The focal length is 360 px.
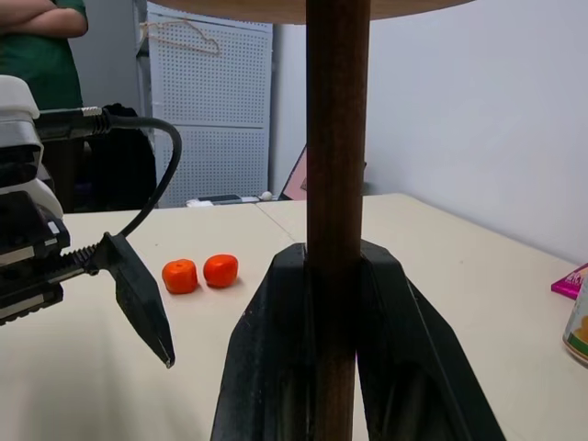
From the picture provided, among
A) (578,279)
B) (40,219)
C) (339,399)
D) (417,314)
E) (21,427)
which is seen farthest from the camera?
(578,279)

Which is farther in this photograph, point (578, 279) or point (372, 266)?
point (578, 279)

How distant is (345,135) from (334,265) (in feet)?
0.090

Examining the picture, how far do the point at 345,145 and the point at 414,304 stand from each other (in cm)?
3.3

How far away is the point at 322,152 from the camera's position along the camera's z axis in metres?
0.074

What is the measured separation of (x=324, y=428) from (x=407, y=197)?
81.8 centimetres

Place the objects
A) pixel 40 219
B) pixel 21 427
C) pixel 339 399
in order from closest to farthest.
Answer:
pixel 339 399
pixel 40 219
pixel 21 427

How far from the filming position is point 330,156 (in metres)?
0.073

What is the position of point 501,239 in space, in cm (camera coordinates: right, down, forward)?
(36.3, 3.2, 61.6)

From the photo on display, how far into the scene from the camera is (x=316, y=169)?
0.247 feet

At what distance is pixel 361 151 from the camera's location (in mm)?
75

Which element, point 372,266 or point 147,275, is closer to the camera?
point 372,266

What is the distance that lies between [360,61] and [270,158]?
4.613 ft

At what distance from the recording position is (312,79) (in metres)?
0.072

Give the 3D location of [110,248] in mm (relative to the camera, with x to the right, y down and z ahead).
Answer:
(-84, 13, 169)

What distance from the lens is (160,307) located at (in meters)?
0.154

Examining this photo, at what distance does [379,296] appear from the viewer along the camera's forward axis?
0.224ft

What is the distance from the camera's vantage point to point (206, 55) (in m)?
1.188

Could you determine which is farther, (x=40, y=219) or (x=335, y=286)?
(x=40, y=219)

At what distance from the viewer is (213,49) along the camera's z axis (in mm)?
1192

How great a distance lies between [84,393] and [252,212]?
1.461 ft

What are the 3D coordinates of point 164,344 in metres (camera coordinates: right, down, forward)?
(-0.051, 0.050, 0.146)

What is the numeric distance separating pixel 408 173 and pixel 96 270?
0.803m
